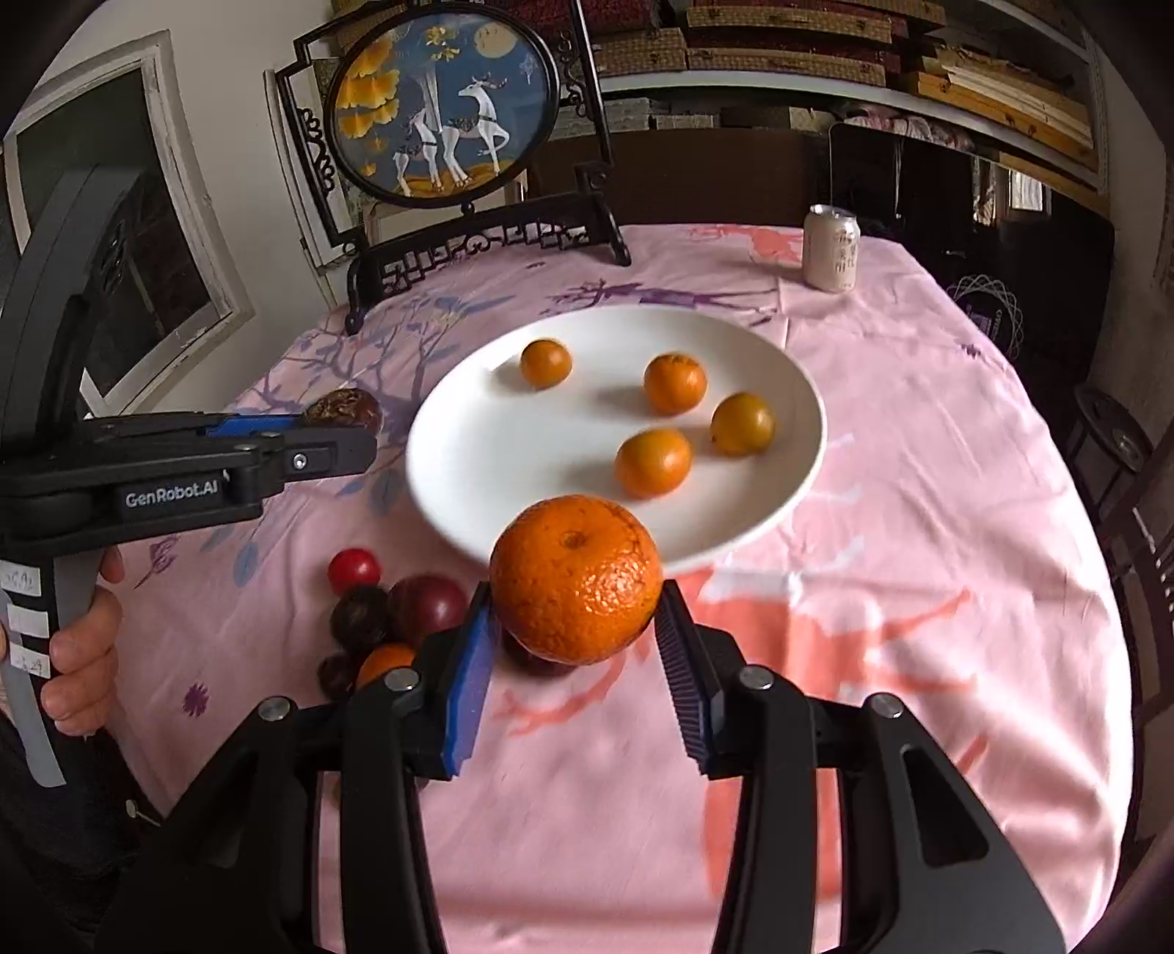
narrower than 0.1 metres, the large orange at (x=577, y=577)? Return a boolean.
True
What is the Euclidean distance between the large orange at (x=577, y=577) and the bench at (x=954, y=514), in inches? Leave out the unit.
9.4
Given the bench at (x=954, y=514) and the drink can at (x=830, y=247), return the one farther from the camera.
drink can
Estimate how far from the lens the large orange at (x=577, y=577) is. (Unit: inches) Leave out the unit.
4.0
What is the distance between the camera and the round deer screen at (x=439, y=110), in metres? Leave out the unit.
0.412
